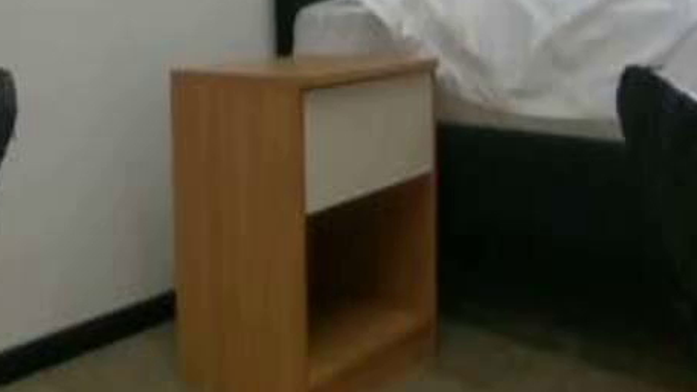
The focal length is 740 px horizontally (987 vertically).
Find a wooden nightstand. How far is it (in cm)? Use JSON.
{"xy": [302, 156], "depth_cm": 110.8}
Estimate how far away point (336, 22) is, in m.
1.56
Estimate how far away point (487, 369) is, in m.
1.36
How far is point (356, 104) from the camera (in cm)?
119.9
